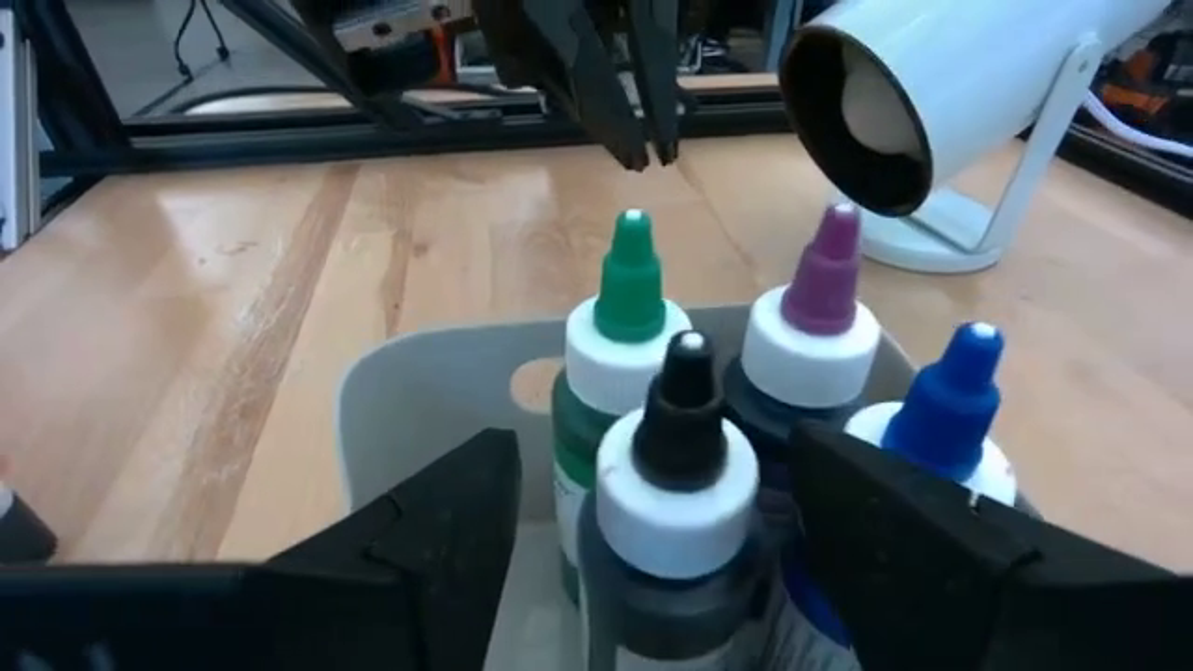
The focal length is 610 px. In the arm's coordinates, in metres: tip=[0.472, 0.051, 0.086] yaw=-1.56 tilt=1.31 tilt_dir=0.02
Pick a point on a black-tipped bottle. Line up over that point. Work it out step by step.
Black-tipped bottle: pixel (681, 494)
Where the gripper would land: (657, 440)
Gap right in the image ≈ 0.002 m
Gap up in the image ≈ -0.016 m
Image right, in the arm's axes = (cos(yaw), sin(yaw)) = (cos(-1.56), sin(-1.56)) = (0.011, -1.000)
Image up, in the arm's axes = (-sin(yaw), cos(yaw)) = (1.000, 0.011)
Move = gap right × image right + gap up × image up = 0.002 × (0.011, -1.000) + (-0.016) × (1.000, 0.011) = (-0.016, -0.002) m
Goal = tip + move = (0.472, 0.051) + (-0.016, -0.002) = (0.456, 0.049) m
Length of the move = √((-0.016)² + (-0.002)²) = 0.016 m
Lined up before moving (within 0.02 m)? 0.016 < 0.02, so yes
